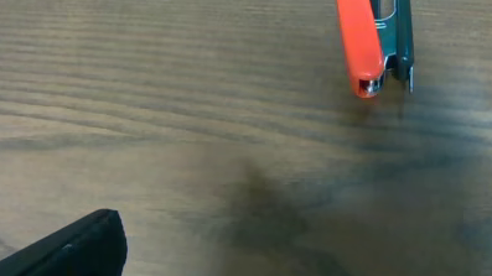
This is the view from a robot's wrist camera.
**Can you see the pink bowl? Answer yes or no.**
No.

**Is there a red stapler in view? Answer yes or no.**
Yes.

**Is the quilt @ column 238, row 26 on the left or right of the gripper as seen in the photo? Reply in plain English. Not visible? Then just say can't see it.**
can't see it

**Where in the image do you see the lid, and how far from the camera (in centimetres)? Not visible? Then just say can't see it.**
can't see it

